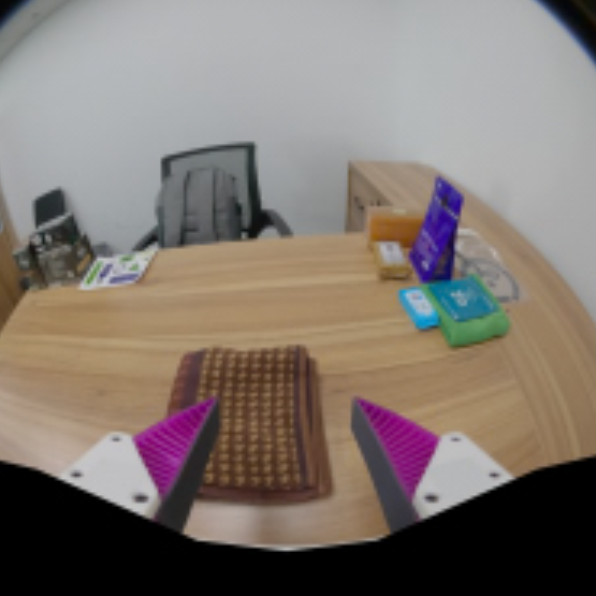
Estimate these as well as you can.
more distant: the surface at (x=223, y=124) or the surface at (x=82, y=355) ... The surface at (x=223, y=124)
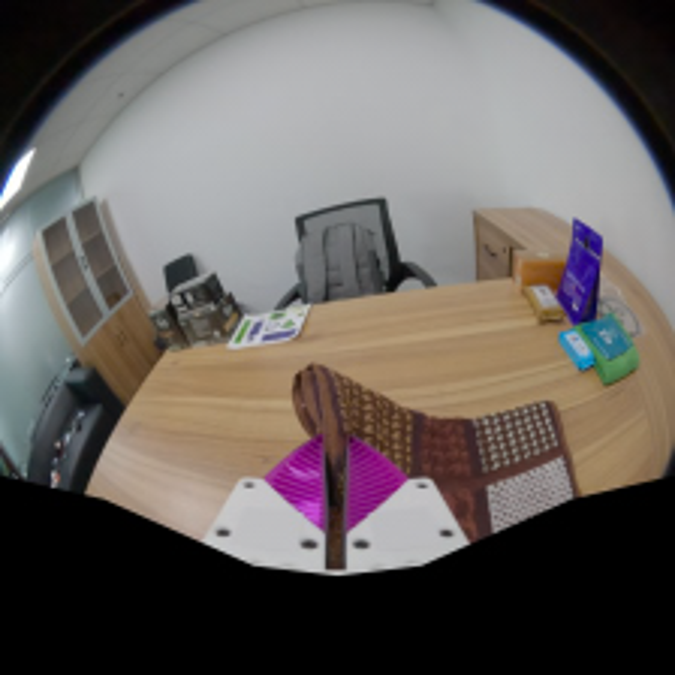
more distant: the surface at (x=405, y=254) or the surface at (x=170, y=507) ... The surface at (x=405, y=254)
